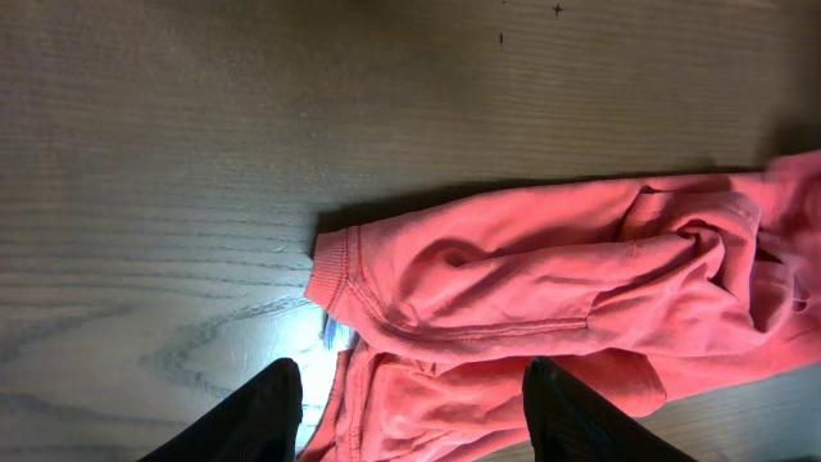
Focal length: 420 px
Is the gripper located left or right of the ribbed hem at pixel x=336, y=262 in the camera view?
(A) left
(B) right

B

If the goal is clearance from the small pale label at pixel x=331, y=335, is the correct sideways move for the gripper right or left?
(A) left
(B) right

B

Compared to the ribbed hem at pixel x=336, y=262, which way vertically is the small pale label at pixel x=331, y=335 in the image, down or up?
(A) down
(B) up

A

